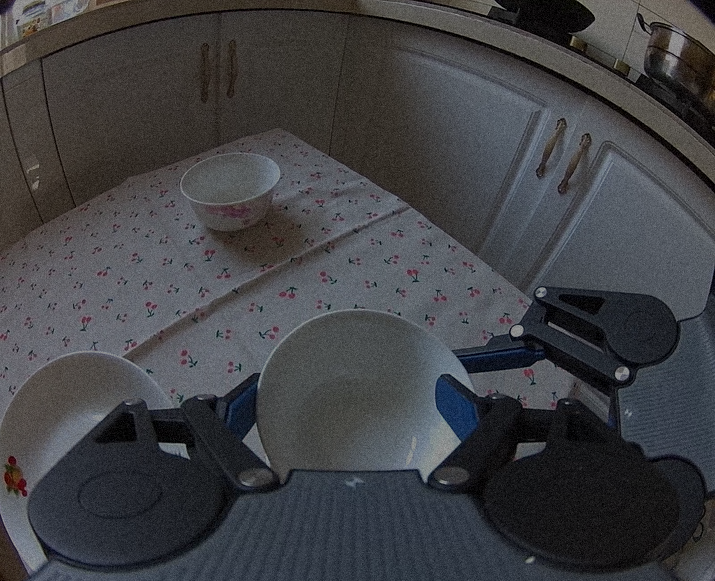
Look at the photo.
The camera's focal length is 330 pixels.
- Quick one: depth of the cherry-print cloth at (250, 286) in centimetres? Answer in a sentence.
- That's 29.6 cm.
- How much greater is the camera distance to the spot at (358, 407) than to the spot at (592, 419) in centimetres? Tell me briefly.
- Just about 8.7 cm.
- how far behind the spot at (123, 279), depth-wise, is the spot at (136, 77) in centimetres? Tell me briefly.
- 15.2 cm.
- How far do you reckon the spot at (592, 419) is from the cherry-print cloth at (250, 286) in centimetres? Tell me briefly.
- Somewhere around 27.9 cm.
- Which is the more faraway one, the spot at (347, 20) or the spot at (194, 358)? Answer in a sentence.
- The spot at (347, 20) is further away.
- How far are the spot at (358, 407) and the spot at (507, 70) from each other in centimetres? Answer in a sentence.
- It's about 68.3 cm.
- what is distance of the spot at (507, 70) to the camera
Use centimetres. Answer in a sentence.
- It's 49.6 cm away.
